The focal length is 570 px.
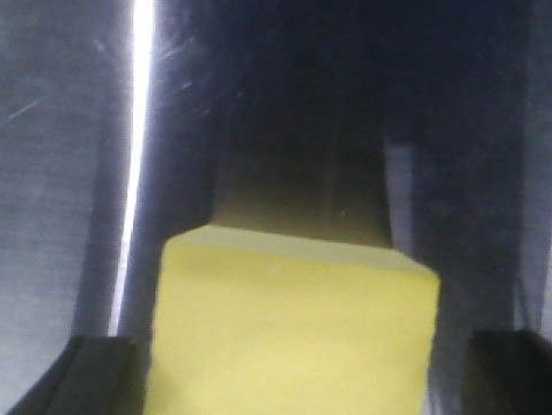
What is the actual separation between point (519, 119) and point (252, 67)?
3.41 inches

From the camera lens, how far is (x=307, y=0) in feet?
0.591

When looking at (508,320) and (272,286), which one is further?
(508,320)

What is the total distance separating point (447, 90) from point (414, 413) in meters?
0.110

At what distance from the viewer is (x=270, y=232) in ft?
0.611

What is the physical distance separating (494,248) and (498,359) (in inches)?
3.79

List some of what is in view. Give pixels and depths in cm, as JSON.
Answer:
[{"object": "block", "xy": [286, 376], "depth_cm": 10.7}]

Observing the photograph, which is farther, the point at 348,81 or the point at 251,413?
the point at 348,81

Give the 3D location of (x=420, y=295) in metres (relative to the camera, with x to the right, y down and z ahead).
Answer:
(0.027, 0.017, 0.108)

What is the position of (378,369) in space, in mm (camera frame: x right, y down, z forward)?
(19, 30, 106)

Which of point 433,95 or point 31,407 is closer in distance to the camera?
point 31,407

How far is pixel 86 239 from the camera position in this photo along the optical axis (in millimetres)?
189

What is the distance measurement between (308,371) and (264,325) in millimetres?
12

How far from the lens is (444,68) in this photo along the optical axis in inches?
7.12

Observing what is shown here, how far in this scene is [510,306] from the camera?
18.7cm

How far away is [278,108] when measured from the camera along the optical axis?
183 millimetres

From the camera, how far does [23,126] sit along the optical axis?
18.8 centimetres

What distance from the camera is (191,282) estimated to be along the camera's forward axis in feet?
0.356
